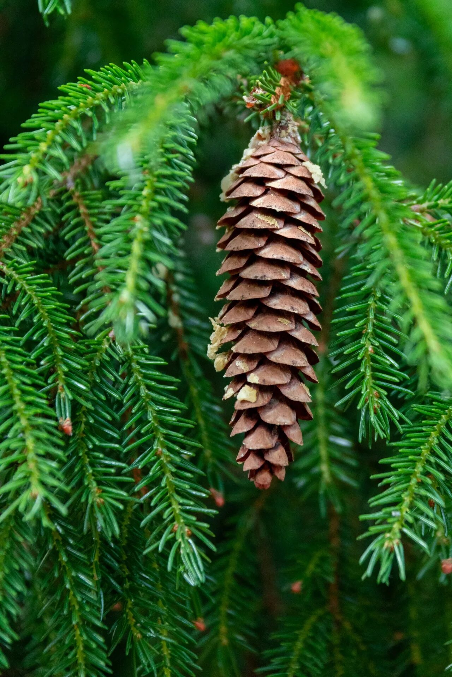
The estimated length of the hanging pine cone at (270, 297) is 5 inches.
